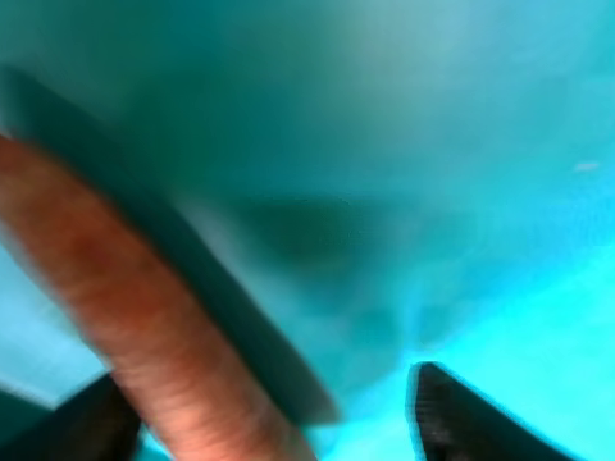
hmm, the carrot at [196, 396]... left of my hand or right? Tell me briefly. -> With the gripper as reference, the carrot at [196, 396] sits to the left.
